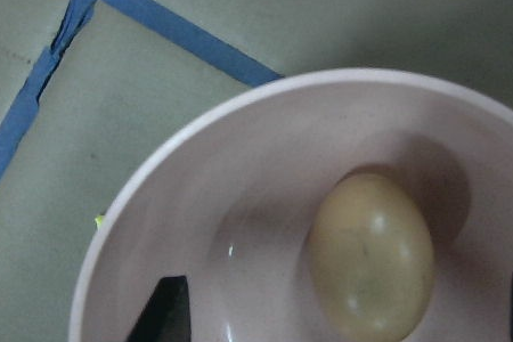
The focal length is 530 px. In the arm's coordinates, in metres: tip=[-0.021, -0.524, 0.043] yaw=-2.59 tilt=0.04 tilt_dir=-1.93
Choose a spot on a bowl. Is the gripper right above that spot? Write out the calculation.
Bowl: pixel (217, 210)
Spot straight below the gripper: (343, 275)
Error right in the picture ~ -0.043 m
Error up in the picture ~ 0.016 m
Picture right, in the arm's axes = (cos(yaw), sin(yaw)) = (cos(-2.59), sin(-2.59)) = (-0.852, -0.524)
Picture up, in the arm's axes = (-sin(yaw), cos(yaw)) = (0.524, -0.852)
Move = error right * picture right + error up * picture up = -0.043 * (-0.852, -0.524) + 0.016 * (0.524, -0.852) = (0.045, 0.009) m
New position = tip + move = (-0.021, -0.524) + (0.045, 0.009) = (0.024, -0.515) m
Length of the move = sqrt(0.045**2 + 0.009**2) = 0.046 m
Lined up (within 0.02 m)? 0.046 >= 0.02, so no
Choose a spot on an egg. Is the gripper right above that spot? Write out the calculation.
Egg: pixel (368, 239)
Spot straight below the gripper: (343, 275)
Error right in the picture ~ 0.008 m
Error up in the picture ~ 0.011 m
Picture right, in the arm's axes = (cos(yaw), sin(yaw)) = (cos(-2.59), sin(-2.59)) = (-0.852, -0.524)
Picture up, in the arm's axes = (-sin(yaw), cos(yaw)) = (0.524, -0.852)
Move = error right * picture right + error up * picture up = 0.008 * (-0.852, -0.524) + 0.011 * (0.524, -0.852) = (-0.001, -0.014) m
New position = tip + move = (-0.021, -0.524) + (-0.001, -0.014) = (-0.022, -0.538) m
Length of the move = sqrt((-0.001)**2 + (-0.014)**2) = 0.014 m
Lined up (within 0.02 m)? 0.014 < 0.02, so yes
